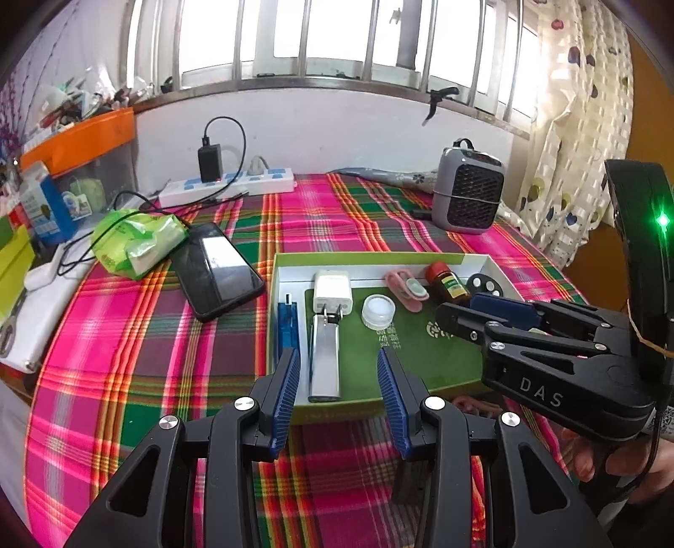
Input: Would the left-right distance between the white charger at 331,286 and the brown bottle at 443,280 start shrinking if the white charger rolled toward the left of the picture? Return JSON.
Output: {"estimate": "no"}
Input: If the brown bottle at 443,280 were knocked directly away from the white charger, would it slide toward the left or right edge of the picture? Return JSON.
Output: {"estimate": "right"}
